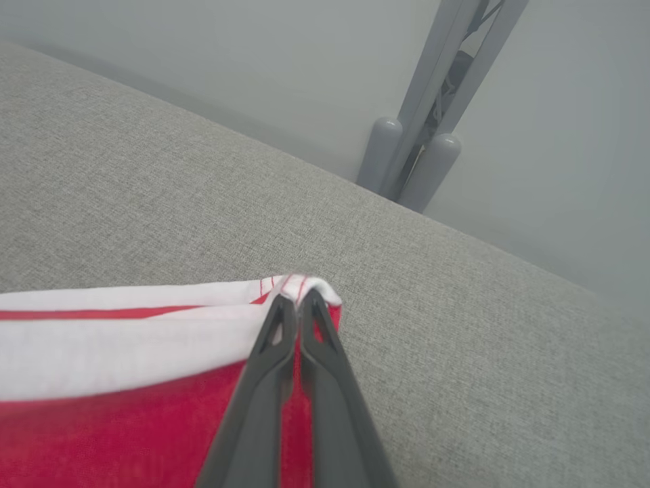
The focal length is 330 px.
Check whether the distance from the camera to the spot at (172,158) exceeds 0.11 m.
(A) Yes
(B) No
(A)
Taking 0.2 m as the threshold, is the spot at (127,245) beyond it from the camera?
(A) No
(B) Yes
(A)
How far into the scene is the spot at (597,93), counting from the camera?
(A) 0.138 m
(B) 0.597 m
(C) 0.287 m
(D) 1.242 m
(C)
